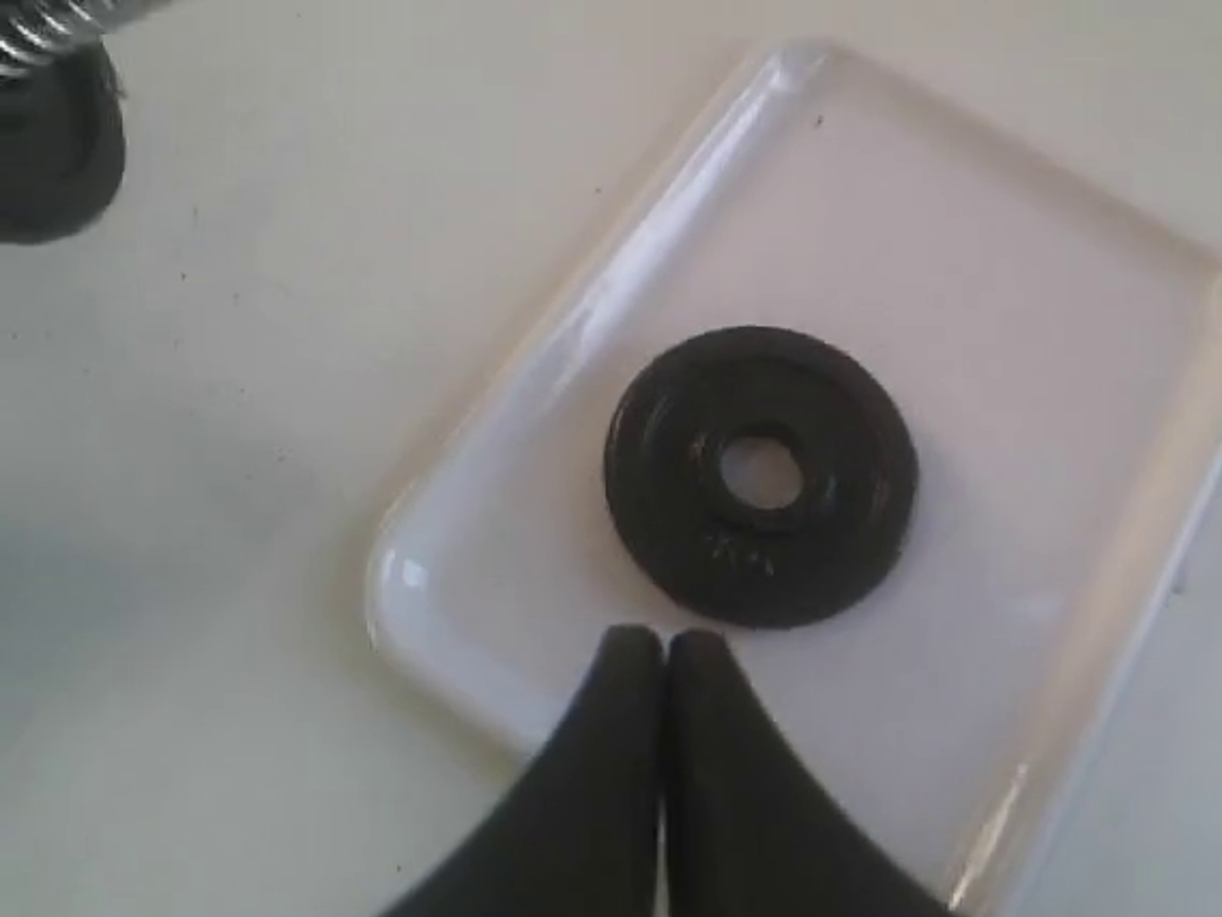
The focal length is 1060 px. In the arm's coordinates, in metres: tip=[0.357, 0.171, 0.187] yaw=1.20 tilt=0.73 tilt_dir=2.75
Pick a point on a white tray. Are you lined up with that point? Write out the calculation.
White tray: pixel (1053, 366)
Where the gripper would land, going straight down: (651, 826)
Error right in the image ≈ 0.126 m
Error up in the image ≈ 0.143 m
Image right, in the arm's axes = (cos(yaw), sin(yaw)) = (cos(1.20), sin(1.20)) = (0.362, 0.932)
Image up, in the arm's axes = (-sin(yaw), cos(yaw)) = (-0.932, 0.362)
Move = error right · image right + error up · image up = 0.126 · (0.362, 0.932) + 0.143 · (-0.932, 0.362) = (-0.088, 0.169) m
Target = tip + move = (0.357, 0.171) + (-0.088, 0.169) = (0.269, 0.340) m
Length of the move = √((-0.088)² + 0.169²) = 0.191 m
Lined up (within 0.02 m)? 0.191 ≥ 0.02, so no
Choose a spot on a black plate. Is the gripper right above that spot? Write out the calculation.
Black plate: pixel (763, 475)
Where the gripper would land, going straight down: (651, 826)
Error right in the image ≈ 0.031 m
Error up in the image ≈ 0.100 m
Image right, in the arm's axes = (cos(yaw), sin(yaw)) = (cos(1.20), sin(1.20)) = (0.362, 0.932)
Image up, in the arm's axes = (-sin(yaw), cos(yaw)) = (-0.932, 0.362)
Move = error right · image right + error up · image up = 0.031 · (0.362, 0.932) + 0.100 · (-0.932, 0.362) = (-0.082, 0.065) m
Target = tip + move = (0.357, 0.171) + (-0.082, 0.065) = (0.275, 0.236) m
Length of the move = √((-0.082)² + 0.065²) = 0.105 m
Lined up (within 0.02 m)? 0.105 ≥ 0.02, so no
